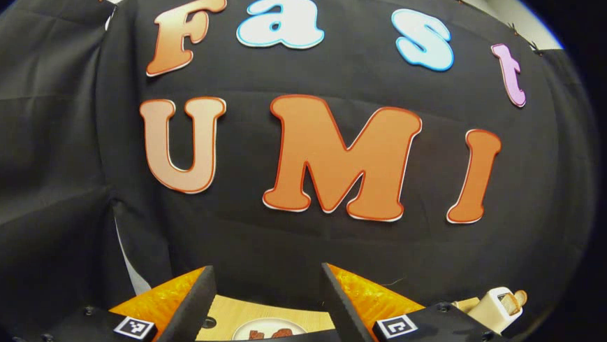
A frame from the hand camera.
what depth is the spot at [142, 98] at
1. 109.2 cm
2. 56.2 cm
2
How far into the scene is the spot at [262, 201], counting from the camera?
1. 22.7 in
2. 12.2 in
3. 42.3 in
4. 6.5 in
1
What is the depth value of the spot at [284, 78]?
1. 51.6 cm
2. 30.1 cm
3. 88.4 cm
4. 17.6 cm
1
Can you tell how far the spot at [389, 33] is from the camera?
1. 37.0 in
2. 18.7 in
2
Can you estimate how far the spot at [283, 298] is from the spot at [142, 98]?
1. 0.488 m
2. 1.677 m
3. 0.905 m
3
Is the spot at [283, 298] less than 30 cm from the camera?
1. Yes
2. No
2
